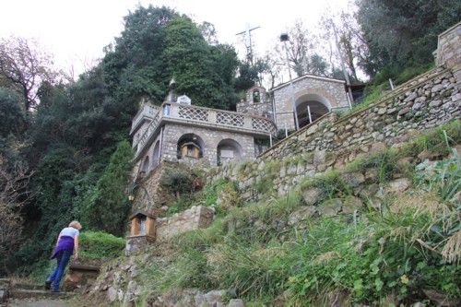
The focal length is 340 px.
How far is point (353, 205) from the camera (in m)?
4.430
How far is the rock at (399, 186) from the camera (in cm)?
423.4
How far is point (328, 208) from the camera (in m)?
4.656
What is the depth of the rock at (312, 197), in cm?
509.8
